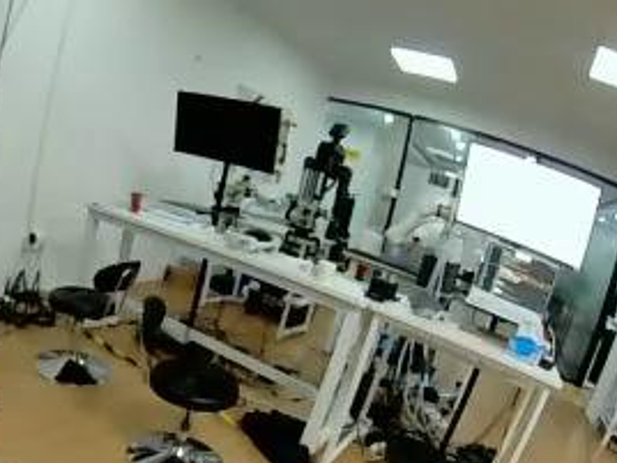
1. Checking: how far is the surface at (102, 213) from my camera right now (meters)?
2.318 meters
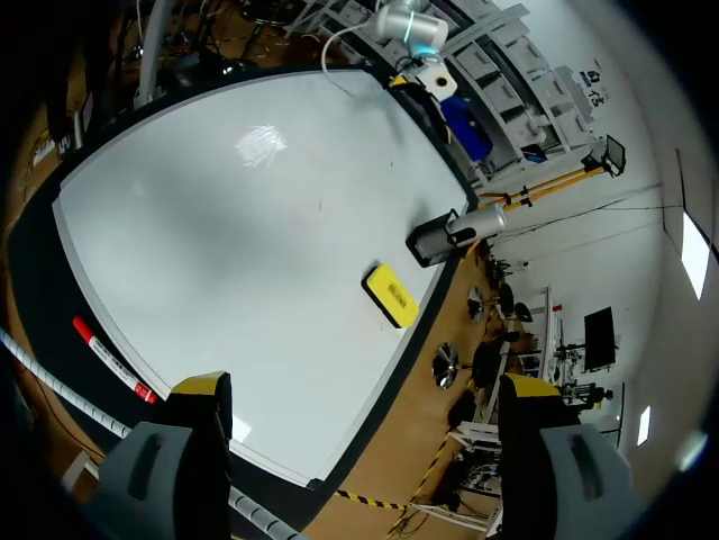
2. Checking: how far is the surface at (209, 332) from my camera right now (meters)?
0.223 meters
